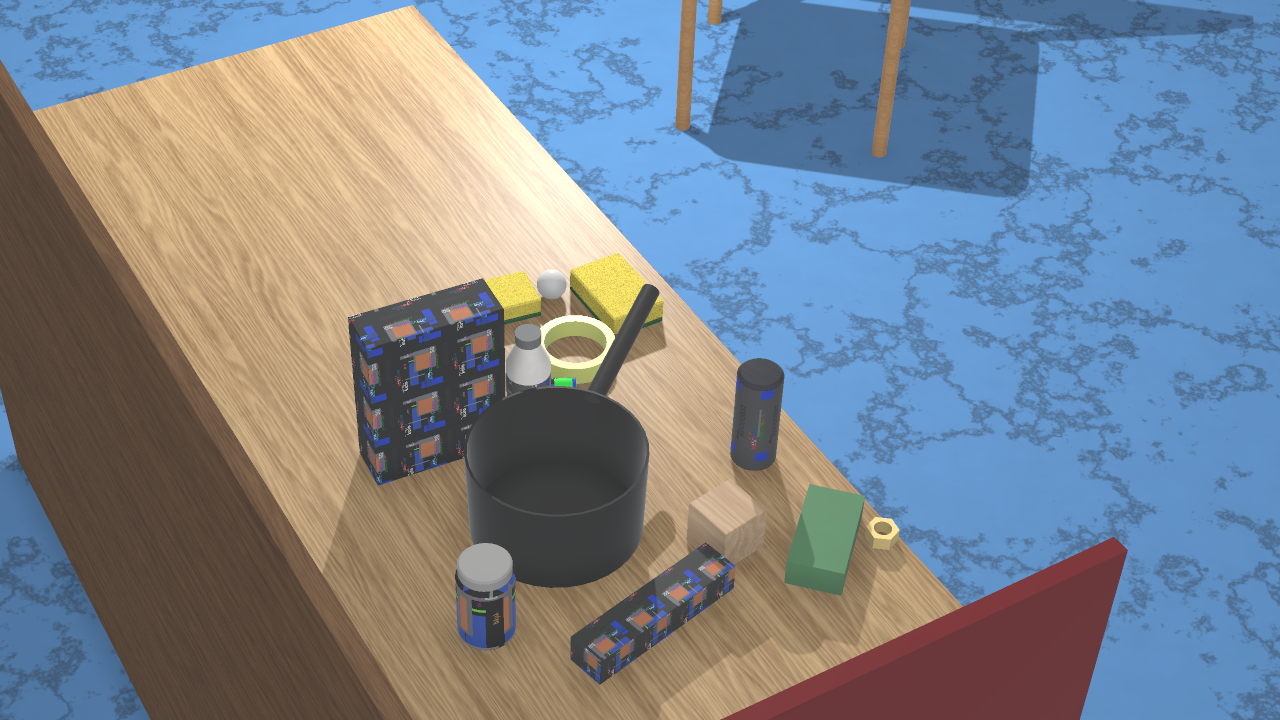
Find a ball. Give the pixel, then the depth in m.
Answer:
(551, 284), 2.514 m

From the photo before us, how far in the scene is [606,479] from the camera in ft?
7.558

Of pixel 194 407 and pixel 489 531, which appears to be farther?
pixel 489 531

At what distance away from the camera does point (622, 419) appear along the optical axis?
88.23 inches

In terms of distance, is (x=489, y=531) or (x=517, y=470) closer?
(x=489, y=531)

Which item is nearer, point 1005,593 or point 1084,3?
point 1005,593

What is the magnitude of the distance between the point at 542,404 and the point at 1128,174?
75.38 inches

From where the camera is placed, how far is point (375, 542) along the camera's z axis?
7.306 feet

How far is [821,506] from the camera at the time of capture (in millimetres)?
2239

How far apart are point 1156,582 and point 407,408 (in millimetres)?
1358

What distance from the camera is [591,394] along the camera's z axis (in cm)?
224.7

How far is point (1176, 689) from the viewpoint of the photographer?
291.0 cm

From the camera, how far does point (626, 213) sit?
3692mm

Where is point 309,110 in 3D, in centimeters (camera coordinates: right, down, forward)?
(-46.2, -34.9, 282.5)

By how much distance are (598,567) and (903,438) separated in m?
1.196

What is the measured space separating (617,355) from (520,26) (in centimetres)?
199.1

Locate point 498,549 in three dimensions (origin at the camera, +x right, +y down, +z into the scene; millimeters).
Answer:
(-145, 195, 2079)

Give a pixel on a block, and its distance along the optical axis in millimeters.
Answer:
[824, 539], 2203 millimeters

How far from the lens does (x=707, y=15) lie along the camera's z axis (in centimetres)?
419.2
